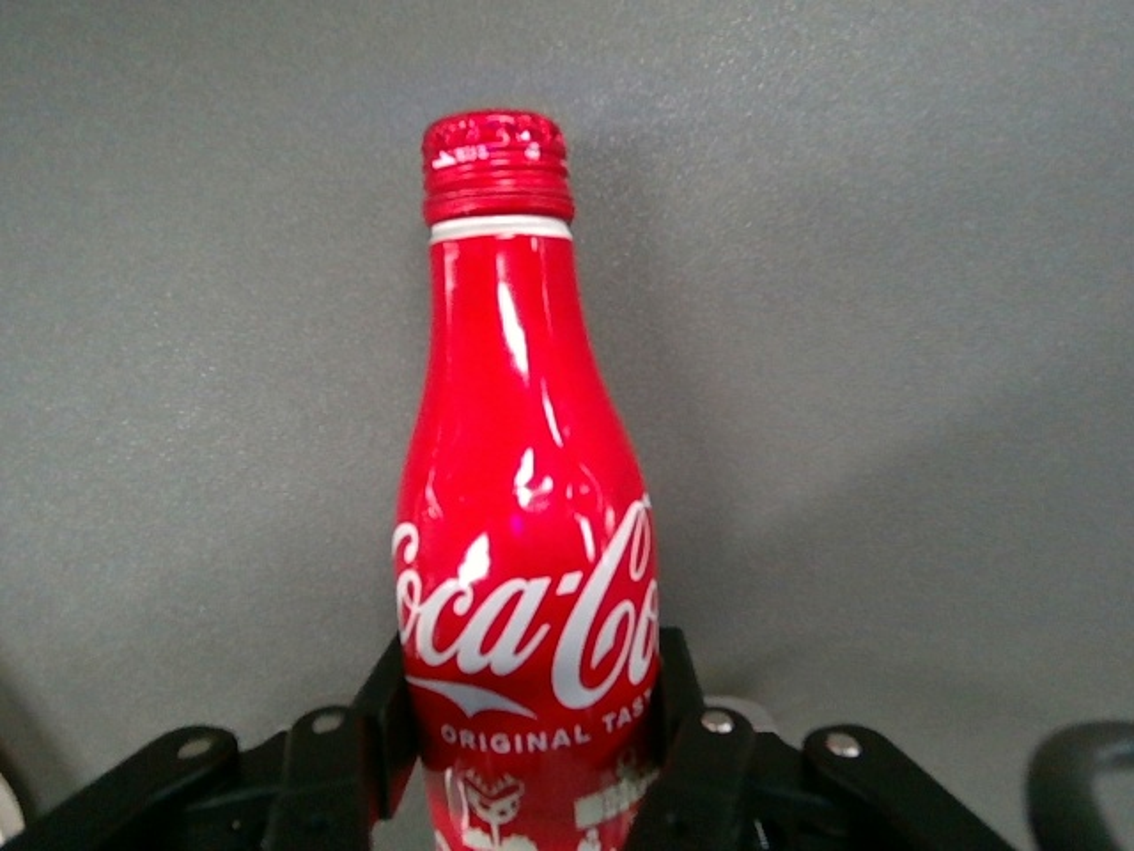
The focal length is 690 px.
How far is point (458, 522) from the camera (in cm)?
11.2
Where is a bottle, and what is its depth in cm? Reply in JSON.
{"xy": [525, 522], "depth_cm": 11.1}
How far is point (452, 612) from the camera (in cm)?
11.3
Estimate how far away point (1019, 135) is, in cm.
14.8
